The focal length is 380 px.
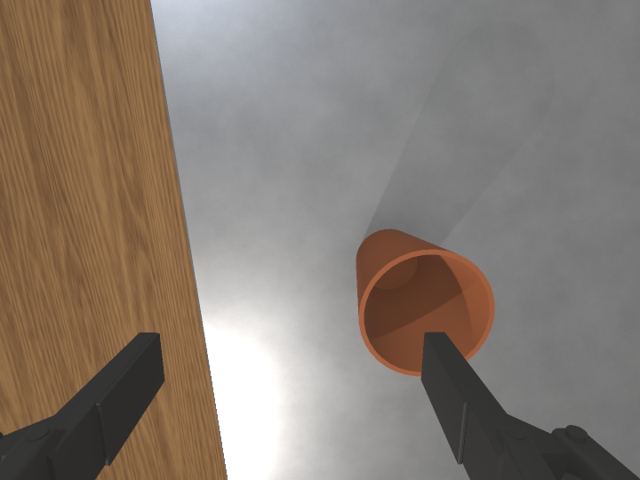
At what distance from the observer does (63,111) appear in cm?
101.9

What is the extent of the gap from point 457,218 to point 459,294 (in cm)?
8.9

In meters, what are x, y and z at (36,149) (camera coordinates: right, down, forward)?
(-0.767, -0.244, 1.039)

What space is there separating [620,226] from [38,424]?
0.408 metres

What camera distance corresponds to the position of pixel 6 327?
1.155 meters

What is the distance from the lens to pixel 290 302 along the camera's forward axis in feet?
1.105

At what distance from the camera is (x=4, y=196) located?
106.5 centimetres

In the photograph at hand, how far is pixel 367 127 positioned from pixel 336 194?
5.8cm

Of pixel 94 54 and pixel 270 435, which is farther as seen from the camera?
pixel 94 54

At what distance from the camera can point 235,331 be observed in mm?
341

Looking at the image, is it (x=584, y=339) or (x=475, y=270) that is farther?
(x=584, y=339)

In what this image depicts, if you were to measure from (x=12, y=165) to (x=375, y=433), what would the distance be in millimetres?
1185

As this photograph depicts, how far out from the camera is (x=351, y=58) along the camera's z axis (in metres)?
0.292

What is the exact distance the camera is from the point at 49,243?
1.099 meters

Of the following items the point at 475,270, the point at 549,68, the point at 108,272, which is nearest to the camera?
the point at 475,270

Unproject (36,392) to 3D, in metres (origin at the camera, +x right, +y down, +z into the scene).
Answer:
(-0.894, 0.480, 1.208)

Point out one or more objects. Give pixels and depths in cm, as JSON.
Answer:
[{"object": "cup", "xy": [418, 299], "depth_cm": 30.2}]

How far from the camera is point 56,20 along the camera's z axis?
96.8 centimetres
